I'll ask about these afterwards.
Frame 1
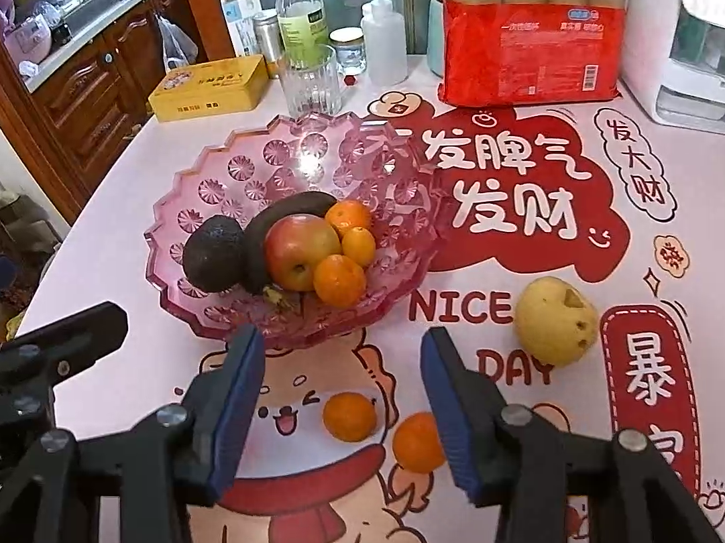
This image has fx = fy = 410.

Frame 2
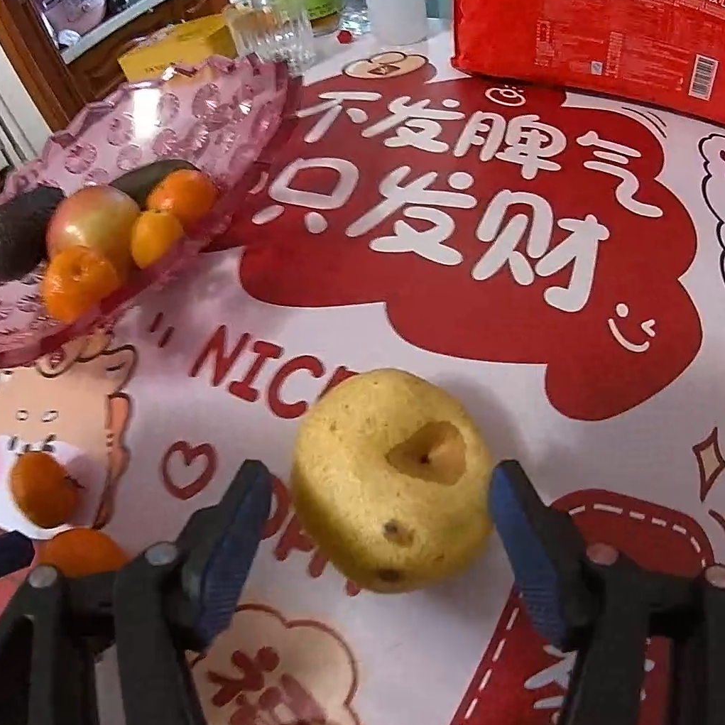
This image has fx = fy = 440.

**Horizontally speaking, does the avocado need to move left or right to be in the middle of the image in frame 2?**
Right

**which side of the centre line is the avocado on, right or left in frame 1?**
Left

